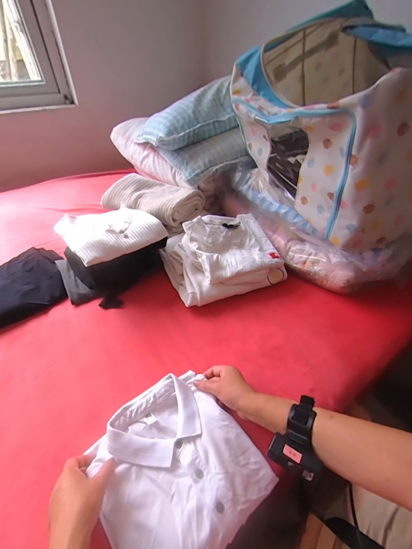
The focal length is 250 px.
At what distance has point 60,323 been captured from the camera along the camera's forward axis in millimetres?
617

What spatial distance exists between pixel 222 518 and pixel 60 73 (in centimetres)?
161.8

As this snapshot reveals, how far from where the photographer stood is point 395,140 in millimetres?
454

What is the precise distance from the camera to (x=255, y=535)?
0.80 m

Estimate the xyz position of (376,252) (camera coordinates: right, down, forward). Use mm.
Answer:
(418, -55, 622)

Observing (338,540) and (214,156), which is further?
(214,156)

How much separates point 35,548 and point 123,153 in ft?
3.88

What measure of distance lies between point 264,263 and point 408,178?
1.143ft

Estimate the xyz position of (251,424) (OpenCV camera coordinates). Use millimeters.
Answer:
(81, 267, 454)

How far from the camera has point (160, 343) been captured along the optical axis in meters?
0.59

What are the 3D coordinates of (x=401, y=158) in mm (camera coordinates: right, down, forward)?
(365, -217, 475)

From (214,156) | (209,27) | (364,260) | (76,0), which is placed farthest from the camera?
(209,27)

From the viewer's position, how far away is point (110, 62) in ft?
3.66

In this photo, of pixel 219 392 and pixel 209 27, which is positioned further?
pixel 209 27

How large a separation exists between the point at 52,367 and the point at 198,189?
64.4 centimetres

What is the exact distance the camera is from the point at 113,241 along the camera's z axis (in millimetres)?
608

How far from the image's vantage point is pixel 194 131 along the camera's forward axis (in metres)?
0.80

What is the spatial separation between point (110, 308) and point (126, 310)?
41mm

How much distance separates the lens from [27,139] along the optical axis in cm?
114.0

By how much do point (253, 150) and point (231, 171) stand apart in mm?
114

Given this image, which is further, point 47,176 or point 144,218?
point 47,176

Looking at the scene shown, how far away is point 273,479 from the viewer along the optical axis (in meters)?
0.42

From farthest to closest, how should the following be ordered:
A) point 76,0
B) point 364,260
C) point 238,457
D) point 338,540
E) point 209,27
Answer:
point 209,27 → point 76,0 → point 364,260 → point 338,540 → point 238,457
